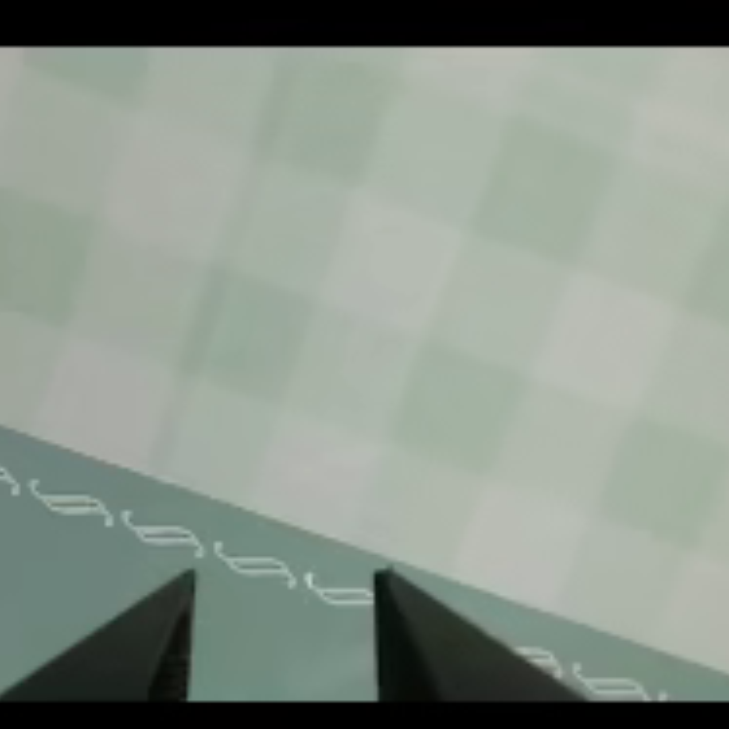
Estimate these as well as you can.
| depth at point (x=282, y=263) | 0.307 m. |
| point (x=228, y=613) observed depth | 0.319 m. |
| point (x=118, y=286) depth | 0.303 m. |
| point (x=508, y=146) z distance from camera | 0.311 m. |
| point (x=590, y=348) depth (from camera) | 0.320 m. |
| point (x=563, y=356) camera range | 0.319 m. |
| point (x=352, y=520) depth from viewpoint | 0.319 m. |
